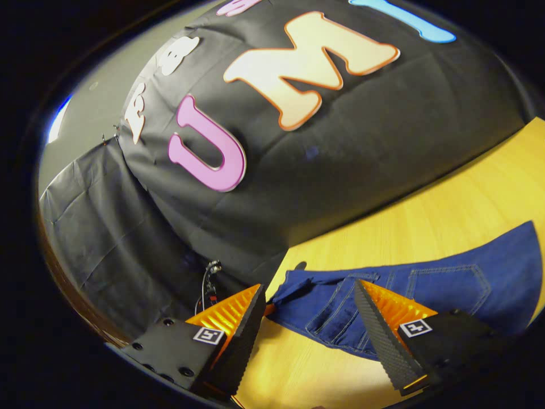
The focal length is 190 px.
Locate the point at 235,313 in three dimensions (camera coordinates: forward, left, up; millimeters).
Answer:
(95, 27, -78)

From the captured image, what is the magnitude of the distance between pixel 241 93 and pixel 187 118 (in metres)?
0.204

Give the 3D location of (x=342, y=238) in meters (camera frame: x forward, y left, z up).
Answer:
(0.484, -0.198, -0.110)

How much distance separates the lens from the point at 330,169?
412mm

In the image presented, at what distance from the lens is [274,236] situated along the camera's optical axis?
63.3 cm

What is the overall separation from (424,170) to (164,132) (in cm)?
83.0

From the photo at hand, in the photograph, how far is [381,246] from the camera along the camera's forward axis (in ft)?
1.129

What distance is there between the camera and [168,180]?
0.668 metres

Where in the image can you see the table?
(483, 193)

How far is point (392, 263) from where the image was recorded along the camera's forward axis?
0.919 feet

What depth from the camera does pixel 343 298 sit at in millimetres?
300

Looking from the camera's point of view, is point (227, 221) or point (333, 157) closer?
point (333, 157)

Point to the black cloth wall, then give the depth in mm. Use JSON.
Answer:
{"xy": [341, 142], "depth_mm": 361}

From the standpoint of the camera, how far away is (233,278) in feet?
3.022

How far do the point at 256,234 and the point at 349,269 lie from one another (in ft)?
1.263

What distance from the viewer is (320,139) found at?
37.7 centimetres

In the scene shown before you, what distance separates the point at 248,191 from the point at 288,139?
0.217 meters

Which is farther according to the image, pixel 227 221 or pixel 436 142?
pixel 227 221

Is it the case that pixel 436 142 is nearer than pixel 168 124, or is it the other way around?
pixel 436 142
